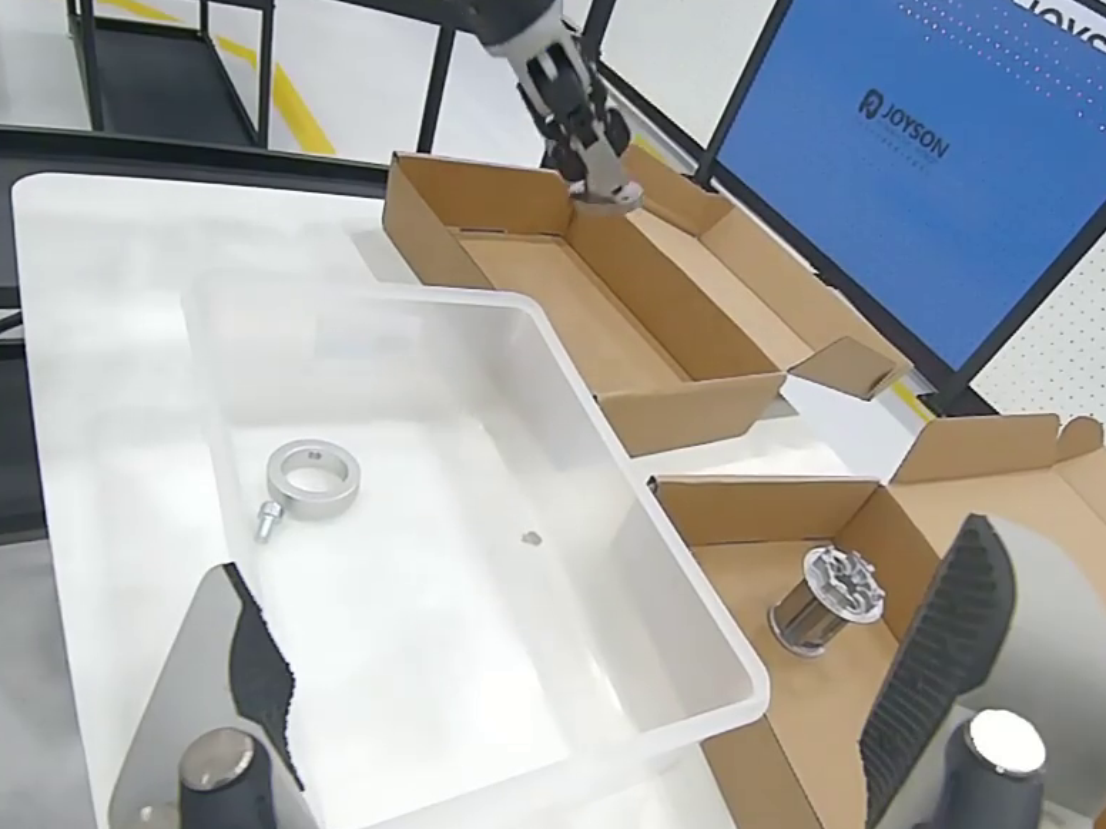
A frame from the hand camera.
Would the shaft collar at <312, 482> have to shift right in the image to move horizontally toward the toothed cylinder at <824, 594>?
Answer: Yes.
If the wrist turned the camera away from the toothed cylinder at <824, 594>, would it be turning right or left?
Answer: Left.
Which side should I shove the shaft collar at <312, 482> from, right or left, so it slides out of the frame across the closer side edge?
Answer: Right.
